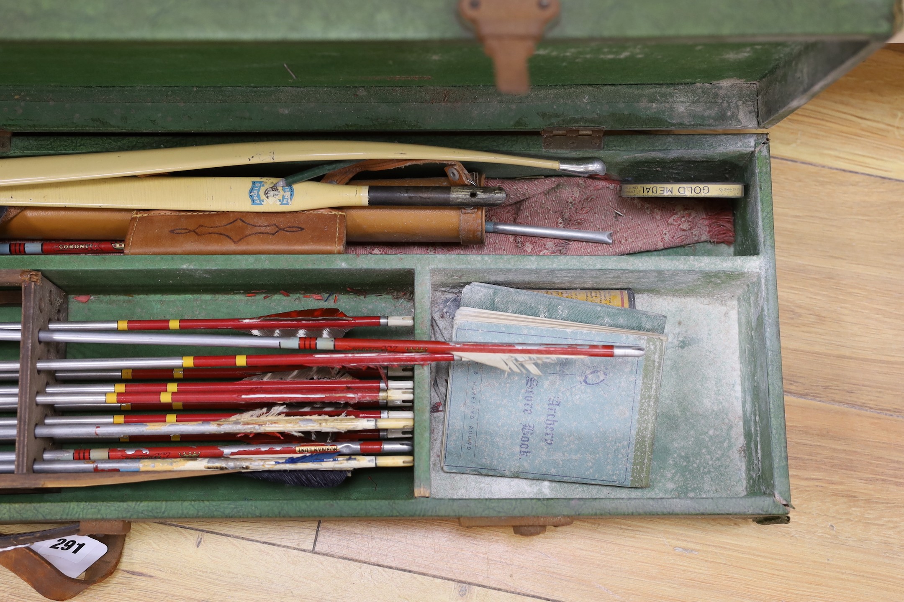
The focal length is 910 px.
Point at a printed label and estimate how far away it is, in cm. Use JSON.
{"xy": [682, 190], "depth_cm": 76.6}
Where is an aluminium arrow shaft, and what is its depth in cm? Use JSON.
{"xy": [230, 464], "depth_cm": 71.1}
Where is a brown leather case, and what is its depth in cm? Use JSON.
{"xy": [236, 233], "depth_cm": 75.2}
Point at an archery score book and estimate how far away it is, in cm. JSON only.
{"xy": [553, 405], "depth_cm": 75.4}
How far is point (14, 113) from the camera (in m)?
0.745
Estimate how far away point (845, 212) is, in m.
0.832
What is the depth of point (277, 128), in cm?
75.4
